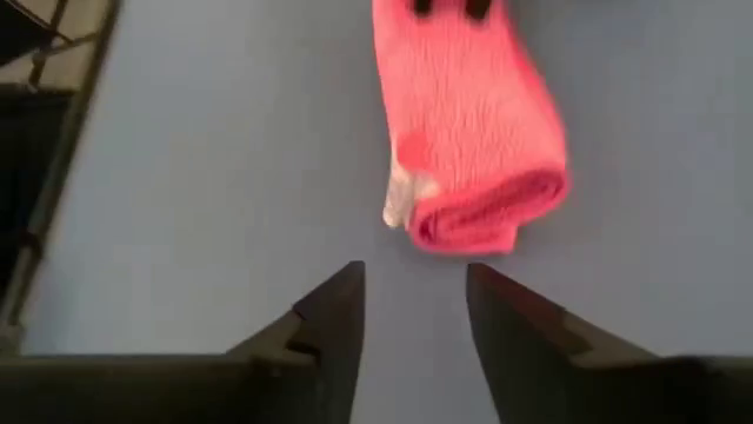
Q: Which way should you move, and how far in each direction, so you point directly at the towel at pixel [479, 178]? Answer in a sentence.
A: The sideways and vertical offset from the gripper's axis to the towel is 2.7 cm right and 1.8 cm up.
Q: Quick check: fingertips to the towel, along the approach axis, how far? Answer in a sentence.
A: In the pointing direction, the distance still to close between the jaws and the towel is 4.1 cm.
